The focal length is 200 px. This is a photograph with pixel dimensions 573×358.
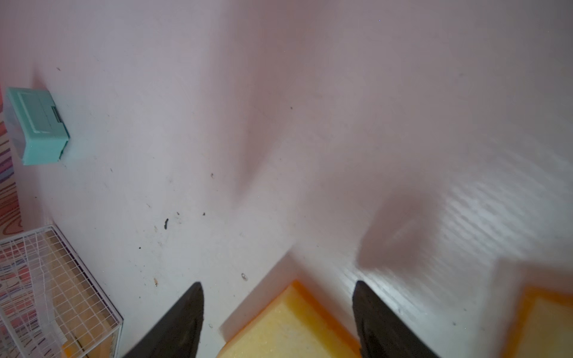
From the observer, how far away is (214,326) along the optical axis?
179mm

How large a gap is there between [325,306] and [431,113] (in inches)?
4.21

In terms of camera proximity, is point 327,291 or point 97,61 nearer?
point 327,291

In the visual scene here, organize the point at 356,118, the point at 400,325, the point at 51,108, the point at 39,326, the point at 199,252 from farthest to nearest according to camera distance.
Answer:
the point at 39,326 → the point at 51,108 → the point at 199,252 → the point at 356,118 → the point at 400,325

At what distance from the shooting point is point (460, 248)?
0.08 metres

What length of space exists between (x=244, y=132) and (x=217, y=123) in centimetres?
2.1

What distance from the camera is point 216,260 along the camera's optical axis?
0.15 meters

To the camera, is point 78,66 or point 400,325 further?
point 78,66

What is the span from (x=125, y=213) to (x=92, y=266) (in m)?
0.17

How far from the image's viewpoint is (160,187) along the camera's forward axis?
0.548 ft

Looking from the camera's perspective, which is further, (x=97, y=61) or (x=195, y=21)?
(x=97, y=61)

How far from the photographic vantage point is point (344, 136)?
3.60 inches

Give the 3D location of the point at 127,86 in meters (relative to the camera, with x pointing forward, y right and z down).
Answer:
(0.156, -0.115, -0.067)

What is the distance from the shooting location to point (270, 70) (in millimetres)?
100

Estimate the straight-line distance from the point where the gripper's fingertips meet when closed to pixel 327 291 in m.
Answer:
0.04

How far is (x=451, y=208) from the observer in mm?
79

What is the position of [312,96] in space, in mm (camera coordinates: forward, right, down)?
(94, 17, -36)

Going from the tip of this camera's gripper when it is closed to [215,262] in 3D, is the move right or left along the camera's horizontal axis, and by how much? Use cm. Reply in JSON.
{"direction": "left", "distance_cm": 4.5}

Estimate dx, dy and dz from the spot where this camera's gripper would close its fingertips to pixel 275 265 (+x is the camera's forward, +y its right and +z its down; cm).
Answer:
(3.4, 0.1, 0.2)

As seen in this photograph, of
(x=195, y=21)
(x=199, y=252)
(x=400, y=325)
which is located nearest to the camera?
(x=400, y=325)

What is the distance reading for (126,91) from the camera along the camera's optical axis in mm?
158

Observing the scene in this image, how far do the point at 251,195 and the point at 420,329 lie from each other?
0.349 feet

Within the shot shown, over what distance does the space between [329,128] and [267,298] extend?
0.11 m

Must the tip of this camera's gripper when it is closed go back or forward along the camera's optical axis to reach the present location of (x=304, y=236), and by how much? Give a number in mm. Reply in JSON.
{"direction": "forward", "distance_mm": 19}

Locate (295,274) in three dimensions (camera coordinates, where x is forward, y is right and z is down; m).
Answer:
(0.123, 0.012, 0.055)

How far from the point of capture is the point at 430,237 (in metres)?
0.09
